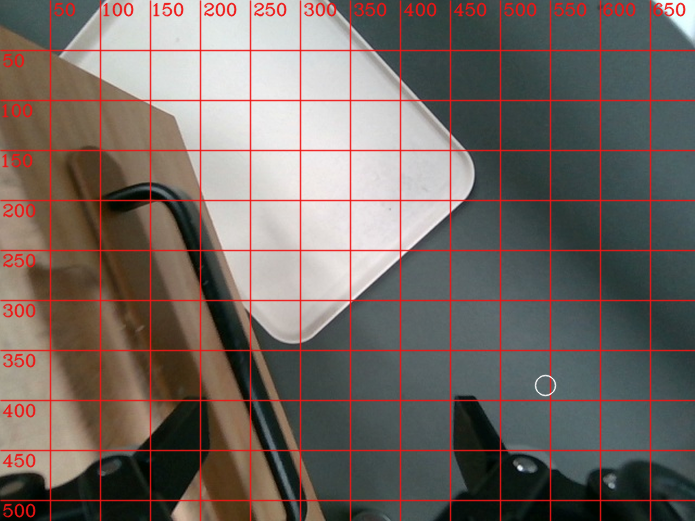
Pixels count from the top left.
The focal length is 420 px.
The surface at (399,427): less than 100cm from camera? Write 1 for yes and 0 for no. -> 1
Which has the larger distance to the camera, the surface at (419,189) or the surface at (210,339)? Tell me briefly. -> It's the surface at (419,189).
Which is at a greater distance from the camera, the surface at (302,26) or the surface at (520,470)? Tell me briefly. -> That's the surface at (302,26).
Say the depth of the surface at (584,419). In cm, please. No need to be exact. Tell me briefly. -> 43cm.
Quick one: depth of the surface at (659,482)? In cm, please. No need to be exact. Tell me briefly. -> Approximately 9cm.
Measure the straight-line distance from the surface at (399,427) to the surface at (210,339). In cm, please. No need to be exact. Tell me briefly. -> Roughly 31cm.
